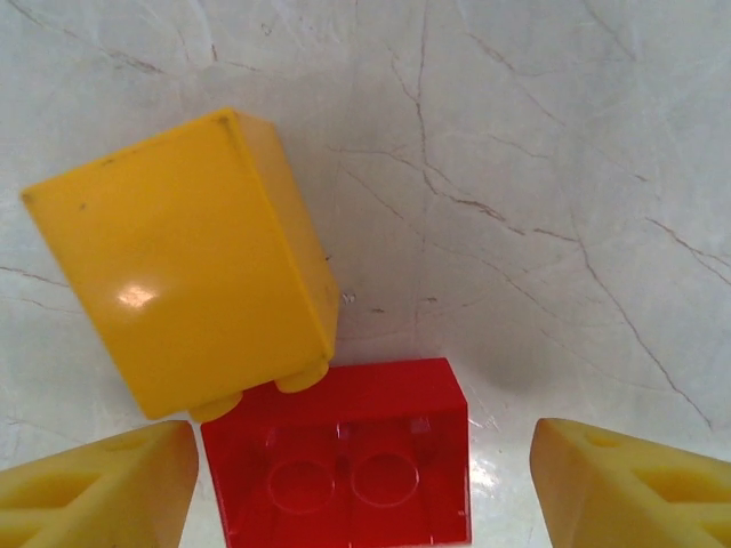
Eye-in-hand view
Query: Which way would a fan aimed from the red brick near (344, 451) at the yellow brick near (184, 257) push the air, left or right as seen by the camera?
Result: left
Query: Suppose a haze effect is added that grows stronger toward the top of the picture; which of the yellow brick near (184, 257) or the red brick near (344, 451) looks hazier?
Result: the yellow brick
